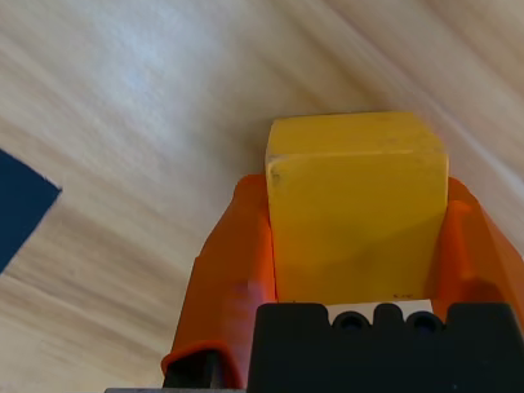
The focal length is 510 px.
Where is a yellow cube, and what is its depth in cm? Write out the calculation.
Pixel: (358, 180)
Edge pixels: (269, 212), (446, 203)
Size in pixels = sqrt((446 - 269)^2 + (212 - 203)^2) = 177 px
Real size: about 4.1 cm
Depth = focal length * real size / size in pixels = 510 * 4.1 / 177 = 11.8 cm
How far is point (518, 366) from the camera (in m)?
0.070
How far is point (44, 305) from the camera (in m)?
0.158
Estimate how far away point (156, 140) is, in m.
0.142
